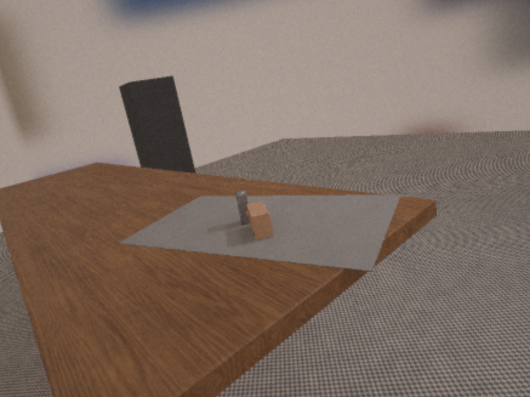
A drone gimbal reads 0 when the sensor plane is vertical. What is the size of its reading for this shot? Approx. 18°.
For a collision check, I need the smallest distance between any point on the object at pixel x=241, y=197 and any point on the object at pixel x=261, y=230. Approx. 7 mm.
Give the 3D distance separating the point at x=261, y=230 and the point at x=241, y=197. Approx. 81 mm.
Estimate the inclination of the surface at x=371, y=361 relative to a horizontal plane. Approx. 0°.
